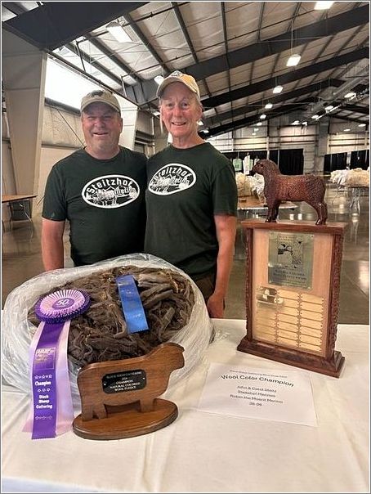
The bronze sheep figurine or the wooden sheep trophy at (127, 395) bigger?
the wooden sheep trophy
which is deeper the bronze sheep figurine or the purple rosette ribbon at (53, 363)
the bronze sheep figurine
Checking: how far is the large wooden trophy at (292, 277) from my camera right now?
1.35 m
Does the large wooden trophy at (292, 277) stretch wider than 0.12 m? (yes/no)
yes
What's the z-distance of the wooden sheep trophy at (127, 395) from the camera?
1.10 m
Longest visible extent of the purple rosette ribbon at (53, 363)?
0.36 m
